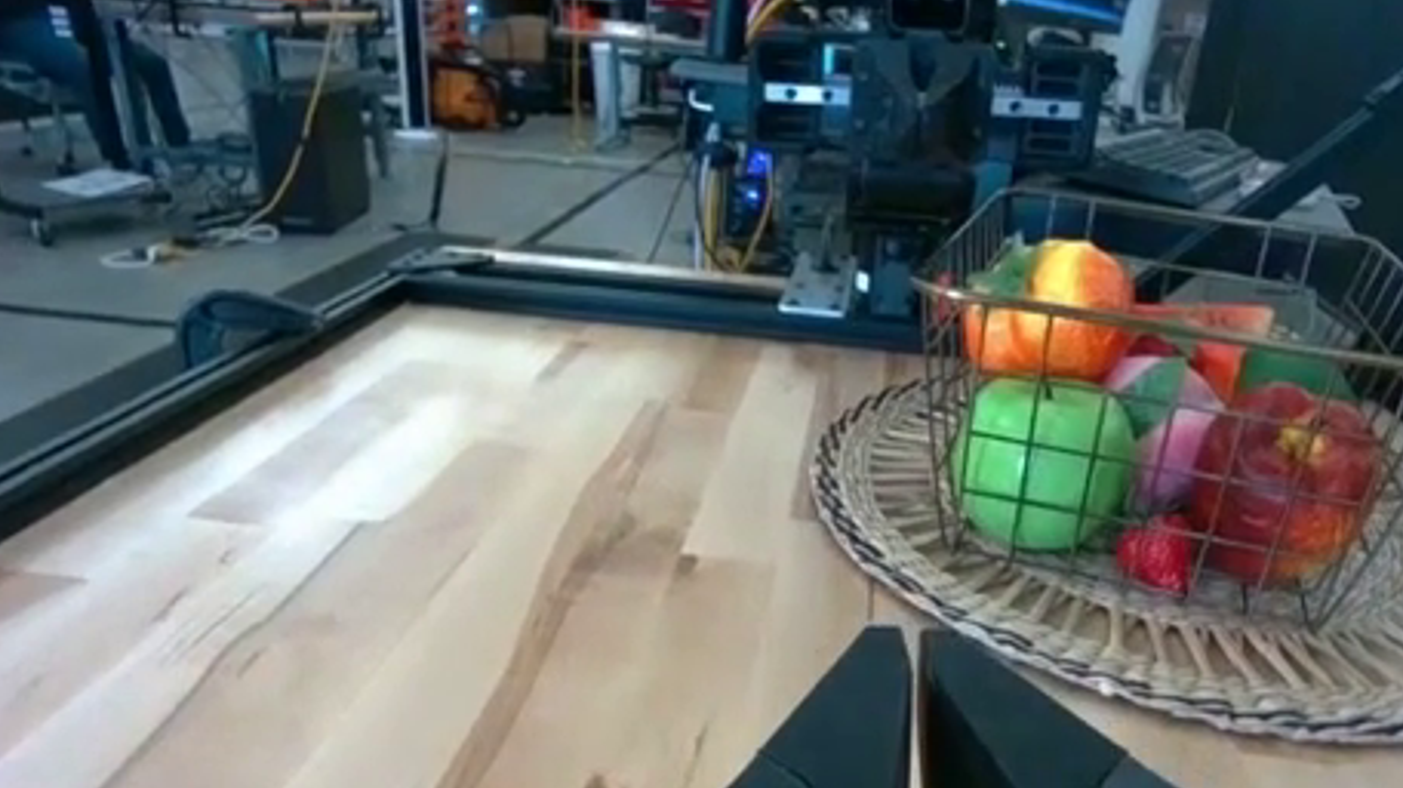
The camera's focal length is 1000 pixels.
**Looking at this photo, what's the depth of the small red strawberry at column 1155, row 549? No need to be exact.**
It's roughly 14 inches from the lens.

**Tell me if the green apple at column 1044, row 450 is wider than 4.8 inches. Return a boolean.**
False

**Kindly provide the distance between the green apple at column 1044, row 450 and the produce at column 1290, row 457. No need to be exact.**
They're about 3 inches apart.

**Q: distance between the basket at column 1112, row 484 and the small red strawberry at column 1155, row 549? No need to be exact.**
Somewhere around 1 inch.

